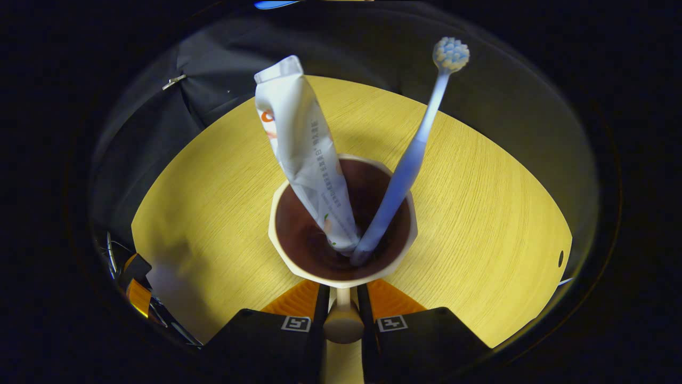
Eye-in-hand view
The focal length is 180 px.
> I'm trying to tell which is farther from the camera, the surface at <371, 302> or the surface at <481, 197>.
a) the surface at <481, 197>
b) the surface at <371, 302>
a)
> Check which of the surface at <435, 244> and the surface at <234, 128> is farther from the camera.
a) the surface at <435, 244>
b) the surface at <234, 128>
b)
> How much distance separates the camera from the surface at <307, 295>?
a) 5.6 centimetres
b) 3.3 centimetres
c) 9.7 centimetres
c)
